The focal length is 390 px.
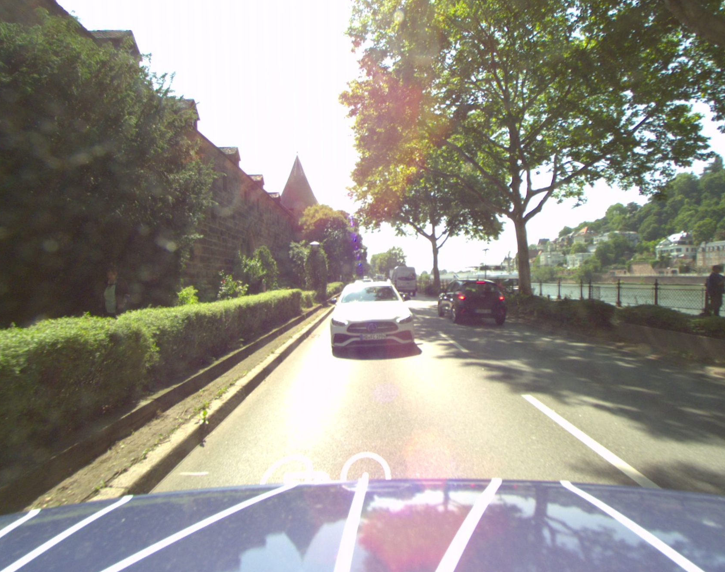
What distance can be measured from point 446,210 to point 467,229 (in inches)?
218

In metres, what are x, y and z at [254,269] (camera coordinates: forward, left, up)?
(24.01, 6.61, 1.03)

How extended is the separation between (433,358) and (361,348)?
6.51ft

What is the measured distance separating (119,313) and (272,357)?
10.5ft

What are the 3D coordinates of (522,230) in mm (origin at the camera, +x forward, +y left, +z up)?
(20373, -8301, 2892)

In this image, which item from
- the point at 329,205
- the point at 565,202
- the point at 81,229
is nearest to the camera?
the point at 81,229

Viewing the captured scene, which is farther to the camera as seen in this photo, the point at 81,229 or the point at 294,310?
the point at 294,310

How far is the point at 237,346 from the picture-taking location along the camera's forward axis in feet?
24.9

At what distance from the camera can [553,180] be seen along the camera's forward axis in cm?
2228

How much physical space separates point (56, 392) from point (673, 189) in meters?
26.7

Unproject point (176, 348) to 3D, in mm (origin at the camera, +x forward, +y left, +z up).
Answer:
(5075, 2391, -798)

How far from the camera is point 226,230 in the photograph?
24.3 m

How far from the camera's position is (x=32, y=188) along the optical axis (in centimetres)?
601

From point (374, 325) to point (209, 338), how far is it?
127 inches

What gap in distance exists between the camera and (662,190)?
21319mm

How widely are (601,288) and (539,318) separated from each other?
8231 mm

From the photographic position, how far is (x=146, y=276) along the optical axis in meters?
11.1

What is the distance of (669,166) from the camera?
2029 cm

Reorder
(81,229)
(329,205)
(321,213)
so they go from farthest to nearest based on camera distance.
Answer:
(329,205) > (321,213) > (81,229)

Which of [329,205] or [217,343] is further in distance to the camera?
[329,205]

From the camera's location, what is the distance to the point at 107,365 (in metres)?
3.58

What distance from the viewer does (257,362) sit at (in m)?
7.35
